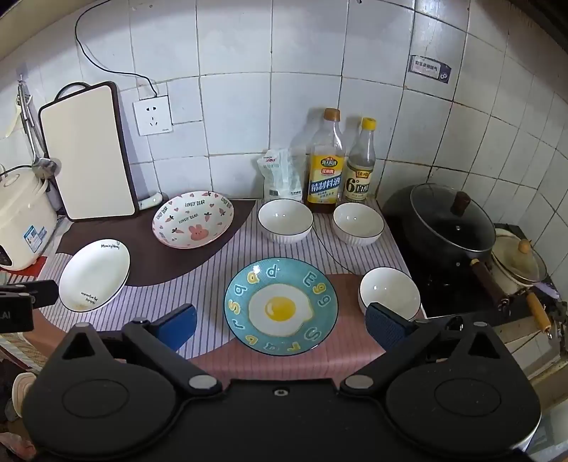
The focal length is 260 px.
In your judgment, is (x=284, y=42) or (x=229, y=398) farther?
(x=284, y=42)

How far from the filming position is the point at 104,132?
0.477 m

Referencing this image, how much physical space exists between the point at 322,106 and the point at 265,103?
0.125 metres

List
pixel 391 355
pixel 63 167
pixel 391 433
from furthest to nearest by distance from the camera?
1. pixel 63 167
2. pixel 391 355
3. pixel 391 433

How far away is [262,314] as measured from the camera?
45.0 cm

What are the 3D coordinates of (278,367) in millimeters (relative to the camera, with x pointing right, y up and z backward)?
(-1, -191, -383)

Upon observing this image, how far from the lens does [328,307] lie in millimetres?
437

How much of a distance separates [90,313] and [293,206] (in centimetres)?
50.6

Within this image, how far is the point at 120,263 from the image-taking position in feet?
1.661

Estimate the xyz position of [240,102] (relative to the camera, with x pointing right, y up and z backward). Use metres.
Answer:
(-0.083, 0.309, -0.505)

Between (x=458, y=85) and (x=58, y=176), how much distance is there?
1.075 metres

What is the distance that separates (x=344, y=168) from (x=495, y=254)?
18.63 inches

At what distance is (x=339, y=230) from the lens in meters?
0.544

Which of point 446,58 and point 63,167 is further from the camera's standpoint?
point 63,167

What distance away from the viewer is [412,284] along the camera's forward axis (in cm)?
43.4

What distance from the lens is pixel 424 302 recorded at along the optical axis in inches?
19.74

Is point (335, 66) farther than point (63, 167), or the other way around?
point (63, 167)

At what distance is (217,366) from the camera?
0.378 m

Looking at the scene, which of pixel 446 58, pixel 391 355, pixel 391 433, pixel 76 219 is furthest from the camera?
pixel 76 219

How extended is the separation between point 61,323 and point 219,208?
1.537ft

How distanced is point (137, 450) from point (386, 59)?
0.639 meters

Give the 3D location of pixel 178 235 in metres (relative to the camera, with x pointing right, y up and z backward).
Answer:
(-0.231, 0.024, -0.574)

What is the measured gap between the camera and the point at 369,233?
580 millimetres
